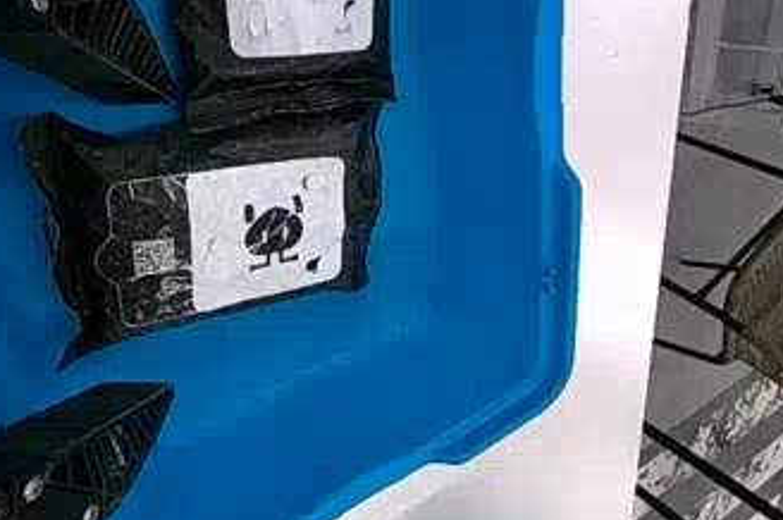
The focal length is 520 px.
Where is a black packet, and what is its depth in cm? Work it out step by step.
Position in the image: (213, 225)
Edges: (53, 241), (380, 185)
Size in the image = √((380 − 53)² + (241 − 185)²) = 332 px
Actual size ≈ 12.7 cm
Distance = focal length × actual size / size in the image = 520 × 12.7 / 332 = 19.9 cm
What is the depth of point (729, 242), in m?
2.040
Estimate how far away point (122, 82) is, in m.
0.151
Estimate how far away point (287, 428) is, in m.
0.247
